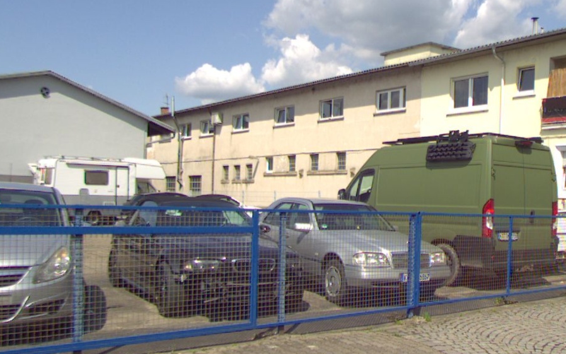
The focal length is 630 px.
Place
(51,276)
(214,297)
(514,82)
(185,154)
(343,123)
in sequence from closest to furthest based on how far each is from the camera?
(51,276) → (214,297) → (514,82) → (343,123) → (185,154)

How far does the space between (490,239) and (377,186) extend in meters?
3.96

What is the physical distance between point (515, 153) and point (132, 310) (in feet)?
21.5

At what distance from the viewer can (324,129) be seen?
1254 inches

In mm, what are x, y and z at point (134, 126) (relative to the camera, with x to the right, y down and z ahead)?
(-8073, -2639, 35809)

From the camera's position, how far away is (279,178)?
115ft

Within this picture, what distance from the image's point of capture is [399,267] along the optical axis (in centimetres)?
813

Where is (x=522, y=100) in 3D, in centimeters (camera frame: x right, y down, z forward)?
(873, -270, 2224)

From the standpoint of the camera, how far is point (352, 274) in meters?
6.84

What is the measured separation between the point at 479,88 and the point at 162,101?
36.6m

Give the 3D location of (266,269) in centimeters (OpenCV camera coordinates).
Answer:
(-18, 104, 731)

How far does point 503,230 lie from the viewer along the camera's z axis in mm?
8535

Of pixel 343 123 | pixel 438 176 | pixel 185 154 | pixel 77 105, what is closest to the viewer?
pixel 438 176

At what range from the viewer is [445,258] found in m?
8.81

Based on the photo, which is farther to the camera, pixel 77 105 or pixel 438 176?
pixel 77 105

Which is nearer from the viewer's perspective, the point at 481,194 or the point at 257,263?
the point at 257,263

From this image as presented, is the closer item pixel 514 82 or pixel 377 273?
pixel 377 273

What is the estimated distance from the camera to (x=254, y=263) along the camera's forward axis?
21.8ft

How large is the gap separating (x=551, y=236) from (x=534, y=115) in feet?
40.3

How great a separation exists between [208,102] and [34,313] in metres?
35.8

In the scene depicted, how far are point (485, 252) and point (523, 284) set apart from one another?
290cm

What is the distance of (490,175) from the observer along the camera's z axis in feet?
32.3

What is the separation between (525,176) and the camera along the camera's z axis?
408 inches
